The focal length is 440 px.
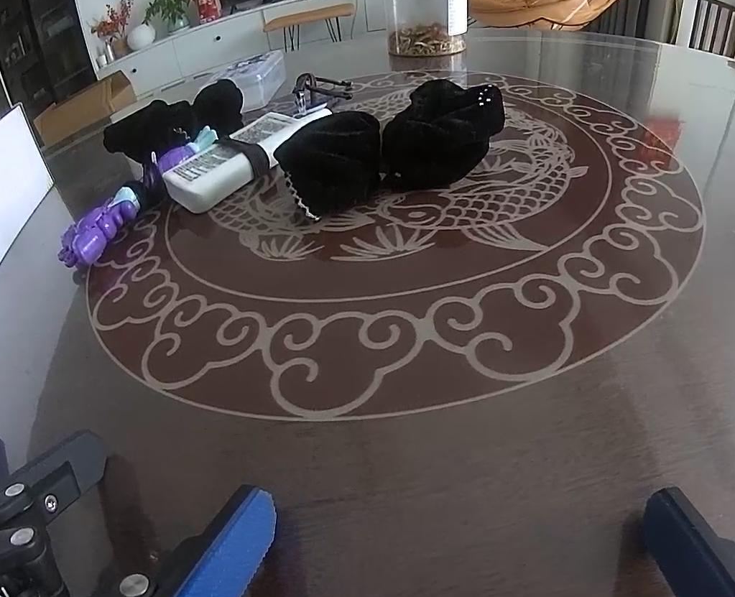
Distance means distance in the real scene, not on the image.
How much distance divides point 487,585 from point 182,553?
7.2 centimetres

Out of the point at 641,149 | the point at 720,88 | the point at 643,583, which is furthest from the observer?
the point at 720,88

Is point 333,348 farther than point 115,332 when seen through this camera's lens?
No

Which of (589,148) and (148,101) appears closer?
(589,148)

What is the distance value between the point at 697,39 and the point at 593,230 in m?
2.376

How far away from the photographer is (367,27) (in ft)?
7.661

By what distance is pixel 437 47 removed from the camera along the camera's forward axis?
386 millimetres

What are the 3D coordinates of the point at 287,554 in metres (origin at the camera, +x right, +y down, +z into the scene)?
(-0.024, 0.066, 0.103)

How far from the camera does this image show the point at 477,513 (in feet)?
0.336

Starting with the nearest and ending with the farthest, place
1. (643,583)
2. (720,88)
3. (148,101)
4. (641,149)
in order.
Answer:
(643,583) < (641,149) < (720,88) < (148,101)

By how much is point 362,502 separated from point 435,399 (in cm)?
3.8

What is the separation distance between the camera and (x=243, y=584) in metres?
0.086

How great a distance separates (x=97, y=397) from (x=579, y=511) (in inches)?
7.01

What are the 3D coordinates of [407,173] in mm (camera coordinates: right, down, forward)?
(17, -58, 201)

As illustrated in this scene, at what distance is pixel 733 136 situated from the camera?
24.4 cm

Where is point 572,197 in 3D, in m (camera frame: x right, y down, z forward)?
(0.095, -0.051, 0.192)

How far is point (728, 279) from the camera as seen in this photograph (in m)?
0.143

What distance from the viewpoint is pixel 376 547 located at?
10.1 cm

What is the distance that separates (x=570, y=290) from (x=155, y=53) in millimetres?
3095

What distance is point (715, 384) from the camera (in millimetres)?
112

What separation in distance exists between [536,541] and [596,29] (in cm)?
269.5

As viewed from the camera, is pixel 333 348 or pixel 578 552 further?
pixel 333 348

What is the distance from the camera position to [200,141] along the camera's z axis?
0.265 meters
